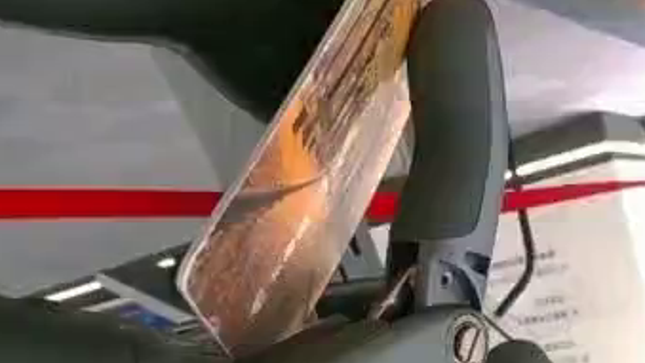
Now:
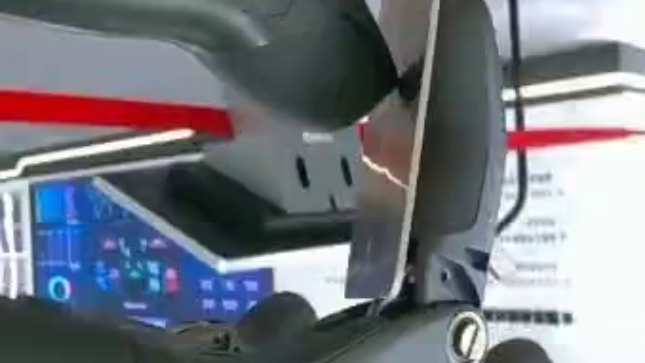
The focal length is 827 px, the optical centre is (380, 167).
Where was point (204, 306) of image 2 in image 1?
out of view
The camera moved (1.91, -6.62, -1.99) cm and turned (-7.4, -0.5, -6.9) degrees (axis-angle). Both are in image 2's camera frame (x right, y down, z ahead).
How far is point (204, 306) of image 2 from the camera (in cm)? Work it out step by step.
Same point in image 1: out of view, so can't triangulate
Depth by eye ≈ 729.6 cm
